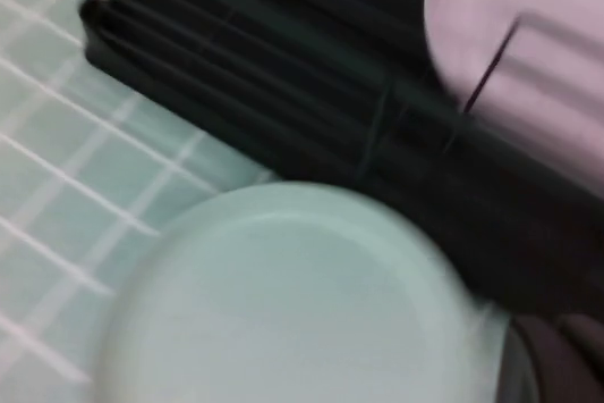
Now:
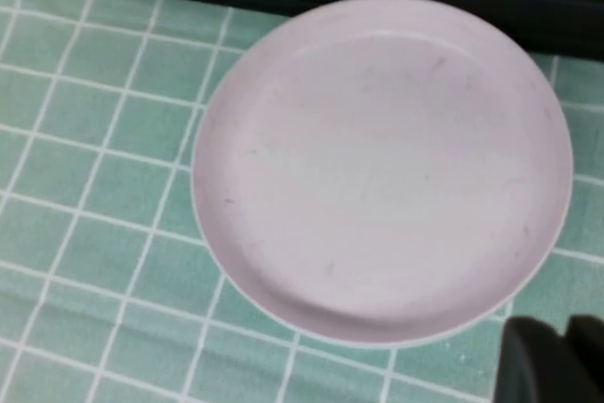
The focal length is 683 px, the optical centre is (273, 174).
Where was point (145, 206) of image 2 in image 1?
[35, 305]
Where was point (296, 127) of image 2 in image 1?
[219, 279]
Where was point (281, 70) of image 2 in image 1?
[226, 216]
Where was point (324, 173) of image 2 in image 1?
[230, 338]
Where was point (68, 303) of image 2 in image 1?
out of view
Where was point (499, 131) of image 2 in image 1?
[413, 360]
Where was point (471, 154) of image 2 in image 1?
[379, 375]
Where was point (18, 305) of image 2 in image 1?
out of view
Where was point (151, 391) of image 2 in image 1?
out of view
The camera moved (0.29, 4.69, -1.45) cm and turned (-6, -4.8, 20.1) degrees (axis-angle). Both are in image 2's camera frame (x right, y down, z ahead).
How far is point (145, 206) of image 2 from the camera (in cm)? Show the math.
In image 1: (35, 305)
Lens distortion: small
Corrected for the turn = (35, 305) rotated by (6, 4.8, -20.1) degrees = (145, 292)
Parallax in y = 292 − 206 = 86 px
Pixels from centre = 292 − 174 = 118 px
Depth = (focal length × move down − pixels from centre × move ahead) / parallax = (683 × 4.69 − 118 × (-1.45)) / 86 = (3203.27 − (-171.1)) / 86 = 3374.37 / 86 = 39.2 cm
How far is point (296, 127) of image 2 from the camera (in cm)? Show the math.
In image 1: (219, 279)
Lens distortion: small
Corrected for the turn = (219, 279) rotated by (6, 4.8, -20.1) degrees = (302, 210)
Parallax in y = 210 − 127 = 83 px
Pixels from centre = 210 − 174 = 36 px
Depth = (focal length × move down − pixels from centre × move ahead) / parallax = (683 × 4.69 − 36 × (-1.45)) / 83 = (3203.27 − (-52.2)) / 83 = 3255.47 / 83 = 39.2 cm
